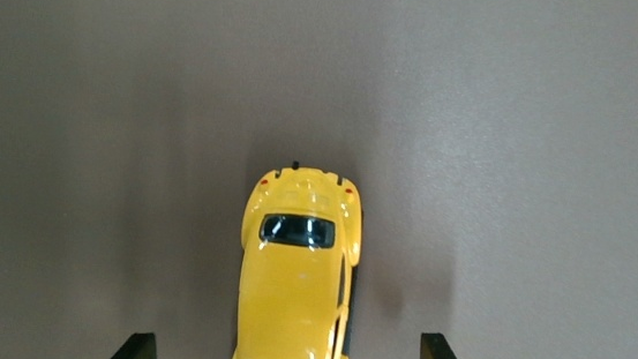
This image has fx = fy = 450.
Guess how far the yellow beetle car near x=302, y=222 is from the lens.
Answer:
0.156 meters.
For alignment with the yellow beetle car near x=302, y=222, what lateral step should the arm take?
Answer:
0.005 meters right.
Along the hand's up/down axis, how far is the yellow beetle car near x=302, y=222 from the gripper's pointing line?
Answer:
0.045 meters up.
